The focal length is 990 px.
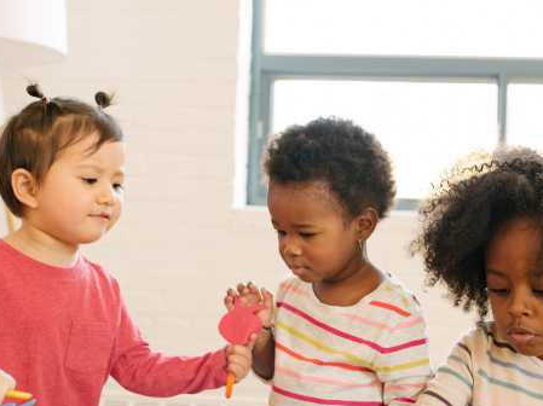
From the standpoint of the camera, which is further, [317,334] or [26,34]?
[26,34]

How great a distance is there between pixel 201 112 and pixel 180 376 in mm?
1711

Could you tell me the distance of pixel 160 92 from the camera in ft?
10.8

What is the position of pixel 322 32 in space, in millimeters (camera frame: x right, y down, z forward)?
(177, -596, 3508)

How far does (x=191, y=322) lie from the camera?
10.6ft

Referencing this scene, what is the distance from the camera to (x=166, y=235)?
3.26 m

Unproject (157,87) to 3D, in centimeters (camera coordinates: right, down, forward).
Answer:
(-37, -38, 329)

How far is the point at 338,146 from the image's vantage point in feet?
5.63

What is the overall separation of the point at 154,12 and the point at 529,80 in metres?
1.30

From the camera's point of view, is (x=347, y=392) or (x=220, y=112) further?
(x=220, y=112)

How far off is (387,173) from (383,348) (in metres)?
0.35

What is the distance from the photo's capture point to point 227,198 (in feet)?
10.7

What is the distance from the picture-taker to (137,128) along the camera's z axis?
328 cm

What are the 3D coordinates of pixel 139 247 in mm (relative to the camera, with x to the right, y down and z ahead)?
(-433, 145, 3260)

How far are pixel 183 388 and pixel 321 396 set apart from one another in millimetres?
253

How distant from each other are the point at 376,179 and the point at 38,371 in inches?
26.2

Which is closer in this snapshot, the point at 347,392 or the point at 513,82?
the point at 347,392

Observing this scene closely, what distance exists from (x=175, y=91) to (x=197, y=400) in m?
1.01

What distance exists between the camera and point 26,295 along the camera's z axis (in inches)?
64.1

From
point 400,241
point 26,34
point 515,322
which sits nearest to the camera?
point 515,322

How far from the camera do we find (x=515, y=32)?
3.46 m

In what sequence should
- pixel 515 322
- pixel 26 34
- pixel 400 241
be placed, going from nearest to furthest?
pixel 515 322 → pixel 26 34 → pixel 400 241

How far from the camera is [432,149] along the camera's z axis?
3472mm
